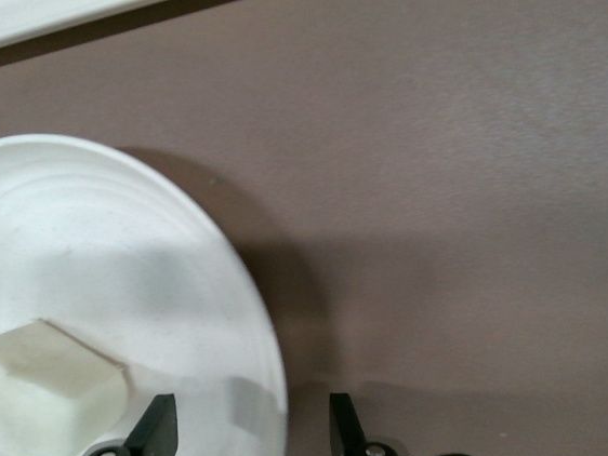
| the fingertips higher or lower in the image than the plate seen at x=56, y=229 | lower |
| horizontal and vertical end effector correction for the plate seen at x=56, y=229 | 88 mm left, then 71 mm up |
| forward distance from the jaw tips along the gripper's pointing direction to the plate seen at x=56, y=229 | 30 mm |
